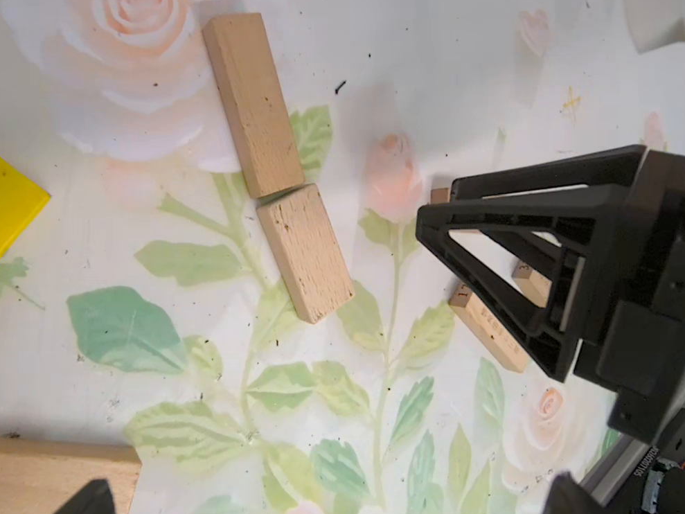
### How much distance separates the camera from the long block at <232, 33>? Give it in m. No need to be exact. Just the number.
0.20

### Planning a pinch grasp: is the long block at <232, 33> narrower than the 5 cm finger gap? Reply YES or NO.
YES

